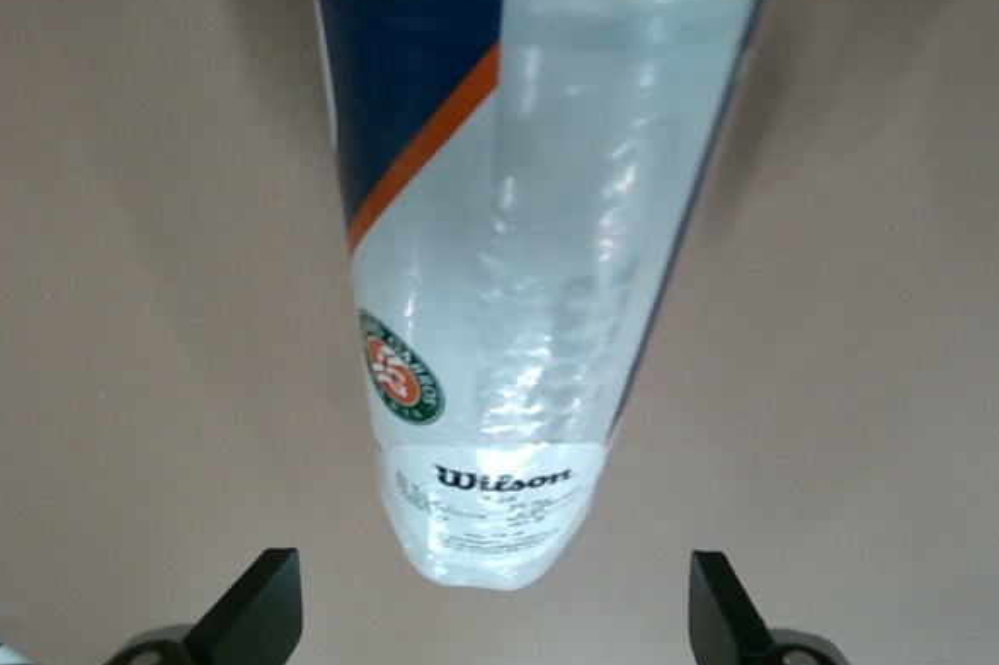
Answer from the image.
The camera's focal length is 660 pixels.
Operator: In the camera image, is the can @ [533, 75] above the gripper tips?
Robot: Yes.
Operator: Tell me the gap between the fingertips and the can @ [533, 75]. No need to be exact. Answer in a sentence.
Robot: From the end effector fingertips to the can @ [533, 75] it is 12 centimeters.
